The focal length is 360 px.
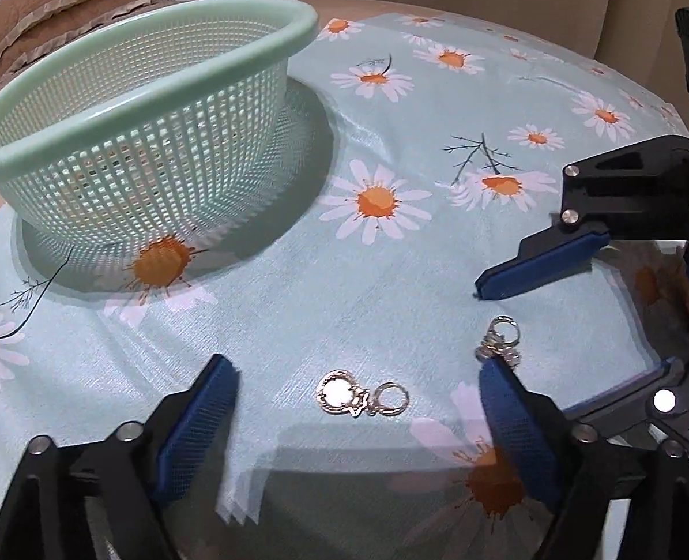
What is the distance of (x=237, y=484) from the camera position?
0.288 feet

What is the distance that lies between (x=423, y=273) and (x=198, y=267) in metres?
0.091

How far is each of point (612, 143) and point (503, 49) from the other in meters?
0.185

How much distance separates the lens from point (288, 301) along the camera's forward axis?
0.130m

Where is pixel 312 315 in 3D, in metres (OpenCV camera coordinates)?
(-0.012, 0.013, 0.126)

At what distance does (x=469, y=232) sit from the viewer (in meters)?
0.152

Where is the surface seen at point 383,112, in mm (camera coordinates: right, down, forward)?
(25, -108, 212)

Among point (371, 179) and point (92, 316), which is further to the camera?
point (371, 179)

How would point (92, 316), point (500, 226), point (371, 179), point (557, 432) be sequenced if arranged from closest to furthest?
1. point (557, 432)
2. point (92, 316)
3. point (500, 226)
4. point (371, 179)

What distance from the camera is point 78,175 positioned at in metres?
0.088

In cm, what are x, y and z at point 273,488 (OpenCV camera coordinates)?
(-2.1, 6.0, 8.8)

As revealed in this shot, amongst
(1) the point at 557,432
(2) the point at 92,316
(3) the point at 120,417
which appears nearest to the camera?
(1) the point at 557,432

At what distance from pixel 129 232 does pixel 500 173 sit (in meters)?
0.191

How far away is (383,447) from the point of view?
97mm

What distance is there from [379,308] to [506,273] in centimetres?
4.9

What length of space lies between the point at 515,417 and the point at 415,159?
0.148m

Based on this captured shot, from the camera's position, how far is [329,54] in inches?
10.69

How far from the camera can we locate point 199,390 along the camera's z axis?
0.091 m

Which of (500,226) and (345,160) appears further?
(345,160)

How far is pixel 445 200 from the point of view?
0.545ft

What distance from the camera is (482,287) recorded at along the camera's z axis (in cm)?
12.7

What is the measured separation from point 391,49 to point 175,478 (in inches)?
13.71

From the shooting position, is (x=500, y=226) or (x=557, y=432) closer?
(x=557, y=432)
